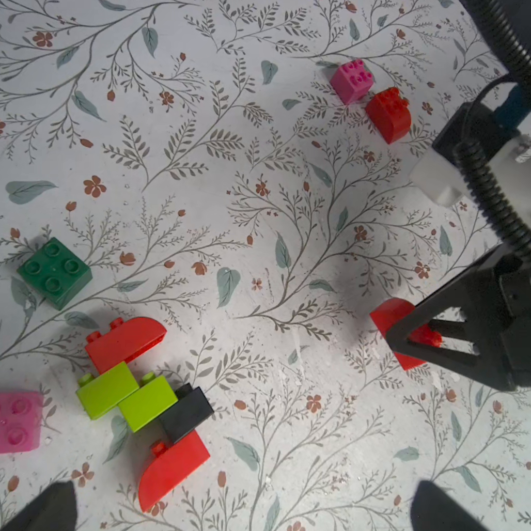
**The pink lego brick at pixel (8,412) sits toward which compass direction, west or east, if this photo was taken with the camera level and looking south?**
east

**If the gripper needs to reach the pink lego brick at pixel (8,412), does it go right or left from the camera's viewpoint?**
left

**Suppose the image is cut in two down the middle and only the right piece is saved. Is the dark green brick at pixel (56,272) in the saved piece?**
no

